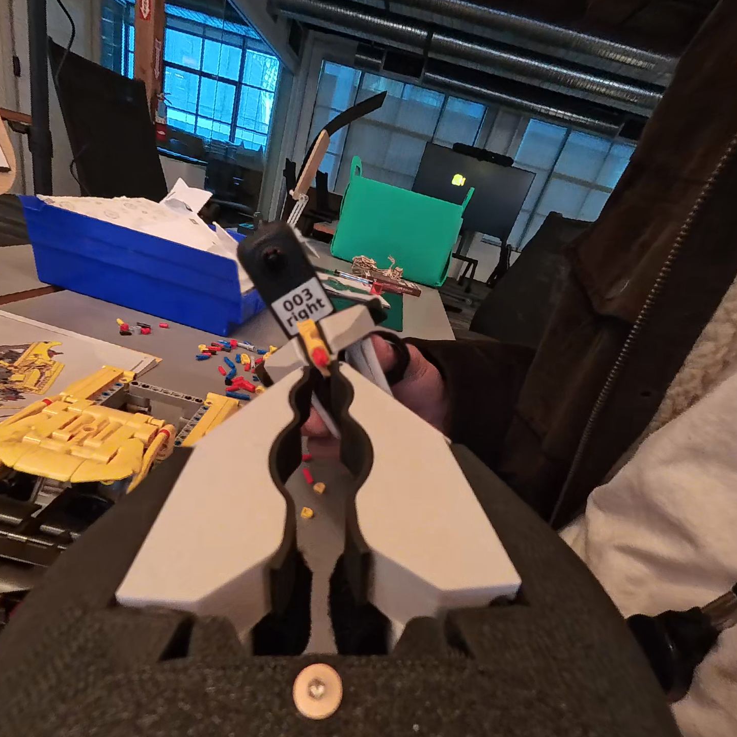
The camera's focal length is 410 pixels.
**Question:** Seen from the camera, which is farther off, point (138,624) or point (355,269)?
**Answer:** point (355,269)

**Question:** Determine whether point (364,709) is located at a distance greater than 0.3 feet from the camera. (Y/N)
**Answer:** N

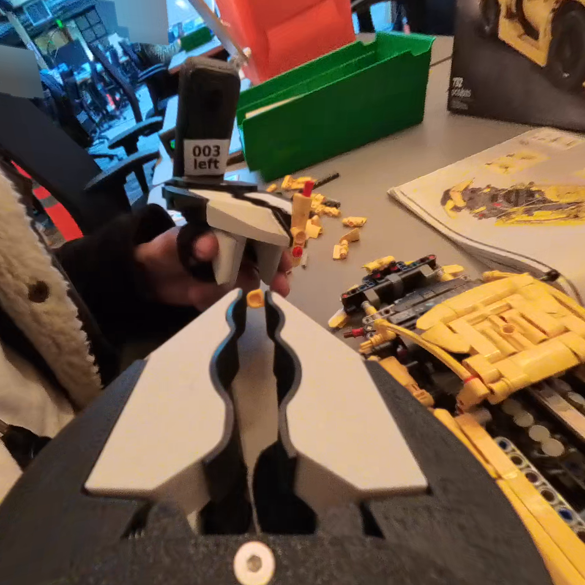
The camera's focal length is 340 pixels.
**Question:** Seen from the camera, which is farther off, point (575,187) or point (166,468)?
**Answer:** point (575,187)

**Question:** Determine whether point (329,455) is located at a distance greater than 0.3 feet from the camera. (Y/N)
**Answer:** N

